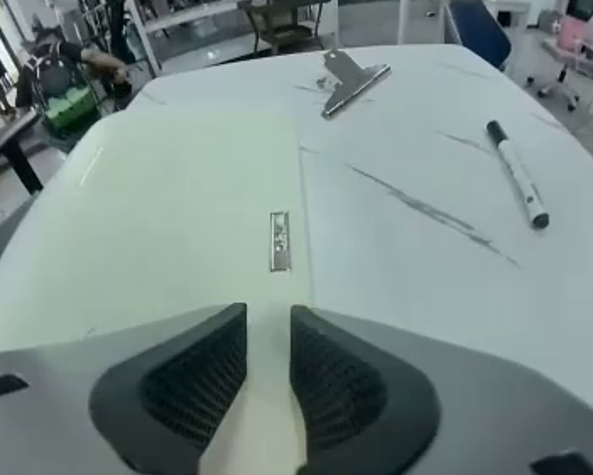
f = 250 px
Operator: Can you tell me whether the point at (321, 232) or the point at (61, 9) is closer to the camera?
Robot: the point at (321, 232)
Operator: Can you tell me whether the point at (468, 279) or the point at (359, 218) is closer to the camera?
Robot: the point at (468, 279)
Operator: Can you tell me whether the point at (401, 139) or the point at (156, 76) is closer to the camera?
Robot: the point at (401, 139)
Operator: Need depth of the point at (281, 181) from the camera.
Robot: approximately 0.235 m
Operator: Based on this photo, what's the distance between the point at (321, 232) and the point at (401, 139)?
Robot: approximately 0.151 m
